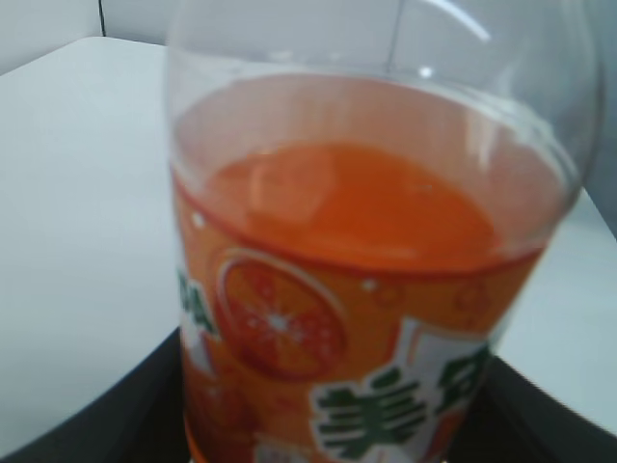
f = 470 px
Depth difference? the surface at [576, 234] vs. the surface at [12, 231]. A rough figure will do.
About 5 cm
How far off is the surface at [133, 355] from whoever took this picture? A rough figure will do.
About 23 cm
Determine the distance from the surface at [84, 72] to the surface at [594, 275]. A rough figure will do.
About 53 cm
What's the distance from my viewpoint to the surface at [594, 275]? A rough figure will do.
About 31 cm
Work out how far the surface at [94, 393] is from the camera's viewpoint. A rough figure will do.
About 21 cm
